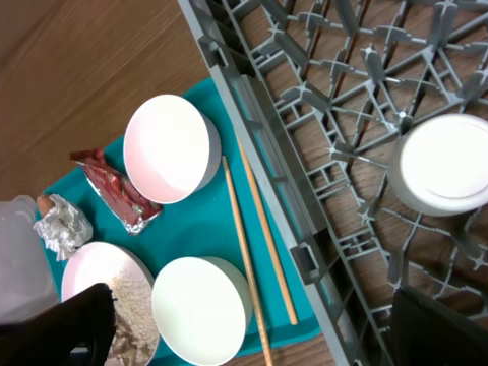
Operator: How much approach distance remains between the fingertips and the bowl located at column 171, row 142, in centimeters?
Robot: ~30 cm
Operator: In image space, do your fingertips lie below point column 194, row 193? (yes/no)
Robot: Yes
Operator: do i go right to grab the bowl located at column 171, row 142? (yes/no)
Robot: No
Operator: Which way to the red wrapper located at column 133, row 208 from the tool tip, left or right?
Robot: Left
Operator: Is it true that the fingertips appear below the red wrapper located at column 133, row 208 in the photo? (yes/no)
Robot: Yes
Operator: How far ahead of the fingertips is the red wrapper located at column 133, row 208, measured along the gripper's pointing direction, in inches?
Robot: ~11 in
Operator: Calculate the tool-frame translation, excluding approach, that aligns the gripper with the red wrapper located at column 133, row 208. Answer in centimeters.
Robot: Left 14 cm, then down 12 cm
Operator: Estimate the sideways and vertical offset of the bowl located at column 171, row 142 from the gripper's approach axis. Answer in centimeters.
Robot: Left 10 cm, then down 5 cm
